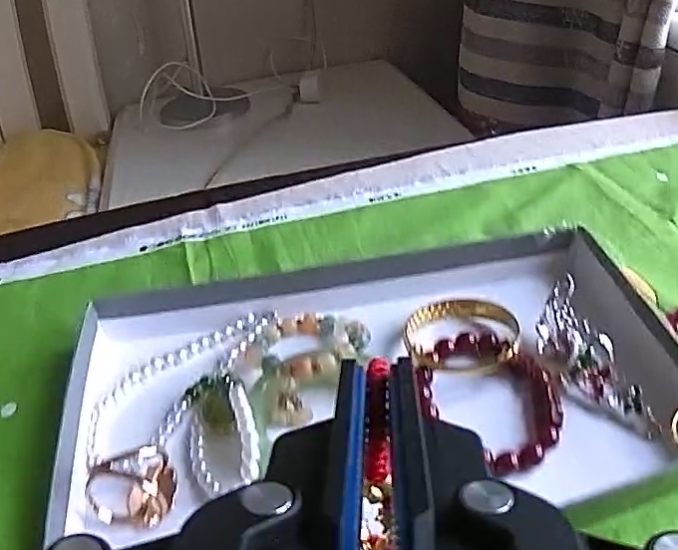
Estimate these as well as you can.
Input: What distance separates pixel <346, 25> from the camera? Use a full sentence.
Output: The z-distance from the camera to pixel <346, 25> is 106.8 cm.
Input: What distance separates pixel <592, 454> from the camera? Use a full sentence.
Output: The z-distance from the camera to pixel <592, 454> is 25.7 cm.
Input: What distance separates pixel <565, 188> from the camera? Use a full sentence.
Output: The z-distance from the camera to pixel <565, 188> is 44.2 cm.
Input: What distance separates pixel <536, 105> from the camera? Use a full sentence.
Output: The z-distance from the camera to pixel <536, 105> is 85.0 cm.
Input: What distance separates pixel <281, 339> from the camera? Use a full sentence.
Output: The z-distance from the camera to pixel <281, 339> is 33.3 cm.
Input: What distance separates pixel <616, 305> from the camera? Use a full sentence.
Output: The z-distance from the camera to pixel <616, 305> is 31.4 cm.
